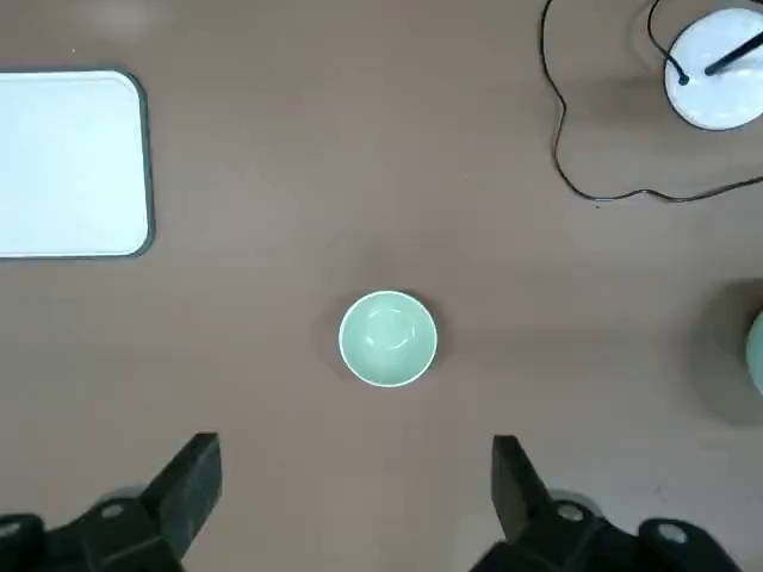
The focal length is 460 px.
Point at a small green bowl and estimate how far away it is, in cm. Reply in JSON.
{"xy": [388, 339], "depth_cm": 61.2}
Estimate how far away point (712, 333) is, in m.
0.60
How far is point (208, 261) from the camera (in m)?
0.62
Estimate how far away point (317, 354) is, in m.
0.63
